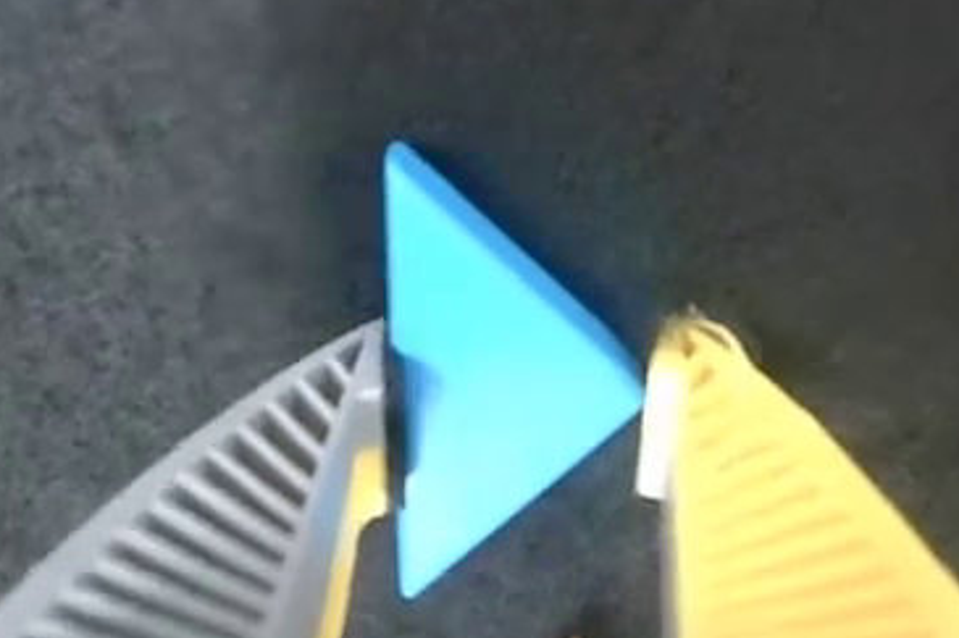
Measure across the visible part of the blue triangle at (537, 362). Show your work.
Actual span ≈ 2.1 cm
Endpoints: (394, 370), (627, 358)
Span in the image = √((627 − 394)² + (370 − 358)²) = 233 px
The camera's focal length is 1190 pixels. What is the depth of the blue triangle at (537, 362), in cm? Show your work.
Depth = focal length × actual span ÷ span in the image = 1190 × 2.1 ÷ 233 = 10.7 cm
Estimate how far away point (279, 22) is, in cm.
9.4
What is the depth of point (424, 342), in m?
0.107
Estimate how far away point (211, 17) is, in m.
0.094
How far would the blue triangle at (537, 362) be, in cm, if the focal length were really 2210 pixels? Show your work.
Depth = focal length × actual span ÷ span in the image = 2210 × 2.1 ÷ 233 = 19.9 cm
